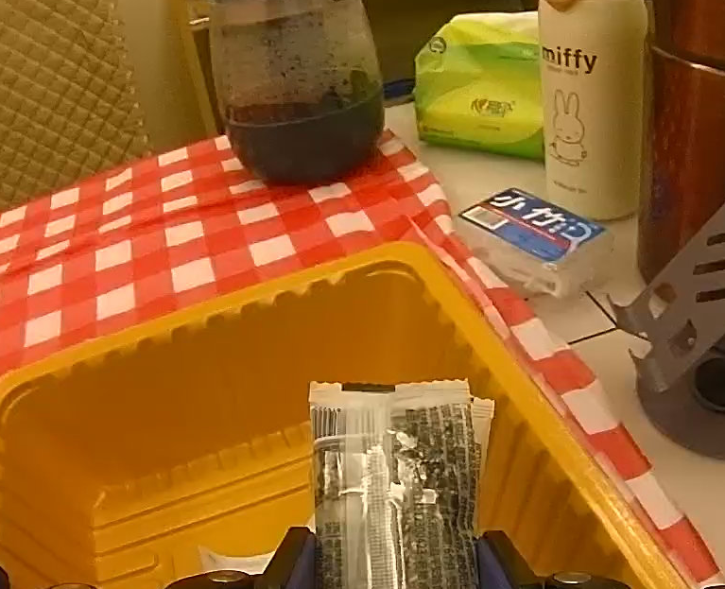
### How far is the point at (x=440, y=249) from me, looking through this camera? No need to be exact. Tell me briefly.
The depth of the point at (x=440, y=249) is 41 cm.

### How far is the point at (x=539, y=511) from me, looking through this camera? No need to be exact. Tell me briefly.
The depth of the point at (x=539, y=511) is 22 cm.

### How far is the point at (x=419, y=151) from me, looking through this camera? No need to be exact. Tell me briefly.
The depth of the point at (x=419, y=151) is 56 cm.

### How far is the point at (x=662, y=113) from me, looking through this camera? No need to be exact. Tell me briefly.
The depth of the point at (x=662, y=113) is 33 cm.

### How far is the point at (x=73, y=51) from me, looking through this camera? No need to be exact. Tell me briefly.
The depth of the point at (x=73, y=51) is 107 cm.

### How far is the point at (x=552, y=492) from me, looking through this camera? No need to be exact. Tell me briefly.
The depth of the point at (x=552, y=492) is 21 cm.

